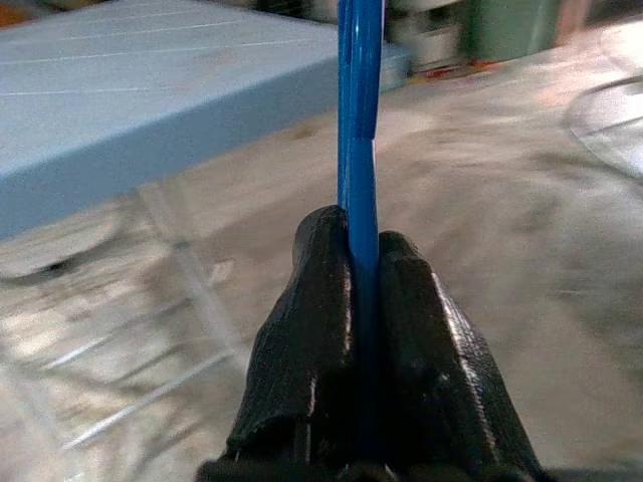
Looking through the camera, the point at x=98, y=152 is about 289 mm away.
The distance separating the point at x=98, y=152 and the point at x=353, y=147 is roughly 269 mm.
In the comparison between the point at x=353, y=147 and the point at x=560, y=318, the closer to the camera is the point at x=353, y=147.
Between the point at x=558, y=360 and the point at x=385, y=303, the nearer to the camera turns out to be the point at x=385, y=303.
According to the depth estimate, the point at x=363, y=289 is 73 mm from the camera.
